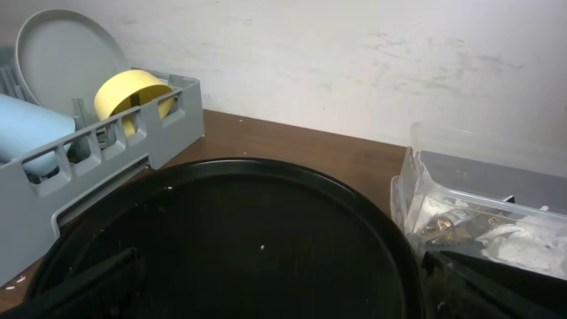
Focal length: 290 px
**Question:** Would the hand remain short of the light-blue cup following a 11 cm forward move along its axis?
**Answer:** yes

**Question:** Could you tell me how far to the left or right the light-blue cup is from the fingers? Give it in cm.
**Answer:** left 26.7 cm

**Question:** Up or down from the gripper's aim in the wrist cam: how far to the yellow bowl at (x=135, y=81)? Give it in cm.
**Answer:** up 0.3 cm

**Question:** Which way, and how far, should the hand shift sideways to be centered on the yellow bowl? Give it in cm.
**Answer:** left 21.1 cm

